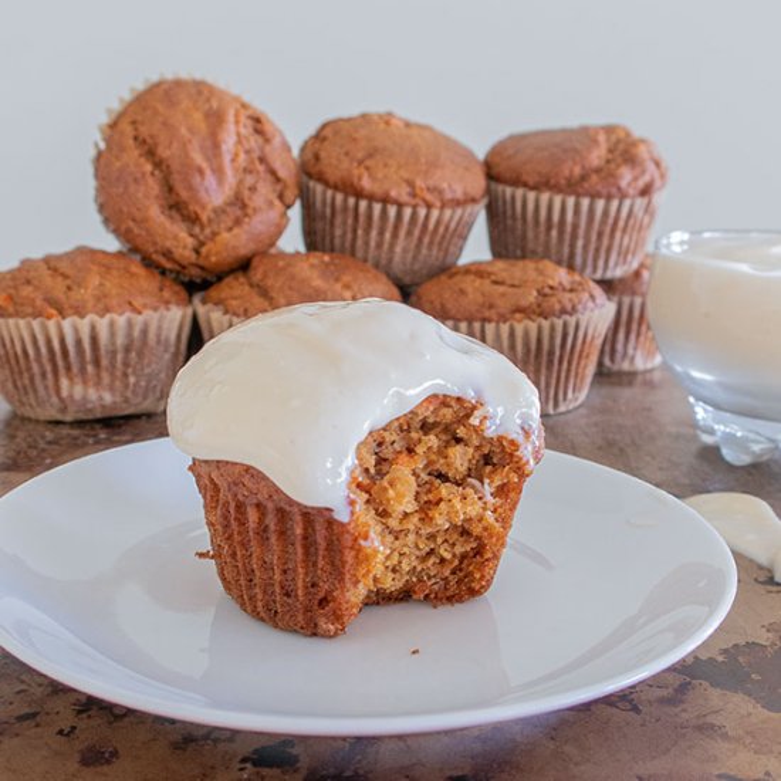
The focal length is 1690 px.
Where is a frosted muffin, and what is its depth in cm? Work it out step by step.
Position in the image: (352, 460)
Endpoints: (173, 440), (531, 466)
Apparent size = √((531 − 173)² + (466 − 440)²) = 359 px
Actual size ≈ 7.3 cm
Distance from the camera = focal length × actual size ÷ apparent size = 1690 × 7.3 ÷ 359 = 34.4 cm
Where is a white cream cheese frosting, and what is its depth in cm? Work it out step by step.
Position in the image: (332, 391)
Endpoints: (168, 411), (520, 371)
Apparent size = √((520 − 168)² + (411 − 371)²) = 354 px
Actual size ≈ 7.1 cm
Distance from the camera = focal length × actual size ÷ apparent size = 1690 × 7.1 ÷ 354 = 33.9 cm
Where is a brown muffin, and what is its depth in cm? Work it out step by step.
Position in the image: (385, 533)
Endpoints: (217, 570), (530, 473)
Apparent size = √((530 − 217)² + (570 − 473)²) = 328 px
Actual size ≈ 6.8 cm
Distance from the camera = focal length × actual size ÷ apparent size = 1690 × 6.8 ÷ 328 = 35.0 cm
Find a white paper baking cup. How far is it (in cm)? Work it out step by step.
Position in the image: (386, 232)
Endpoints: (303, 215), (463, 246)
Apparent size = √((463 − 303)² + (246 − 215)²) = 163 px
Actual size ≈ 5.6 cm
Distance from the camera = focal length × actual size ÷ apparent size = 1690 × 5.6 ÷ 163 = 58.1 cm
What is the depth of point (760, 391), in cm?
48.7
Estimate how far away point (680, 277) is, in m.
0.505
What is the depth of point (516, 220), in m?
0.603
